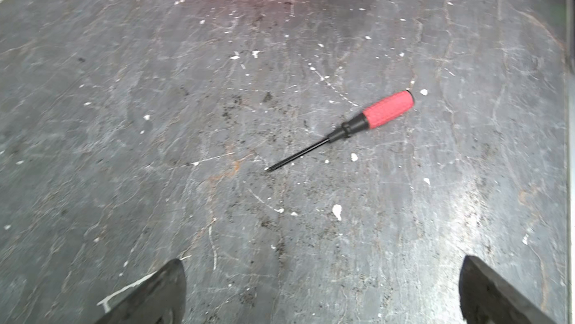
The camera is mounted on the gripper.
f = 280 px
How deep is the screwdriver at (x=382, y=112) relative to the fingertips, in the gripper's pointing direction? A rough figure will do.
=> approximately 8 in
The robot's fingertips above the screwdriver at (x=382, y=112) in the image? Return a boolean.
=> false
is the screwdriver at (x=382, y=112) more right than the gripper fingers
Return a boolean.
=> true
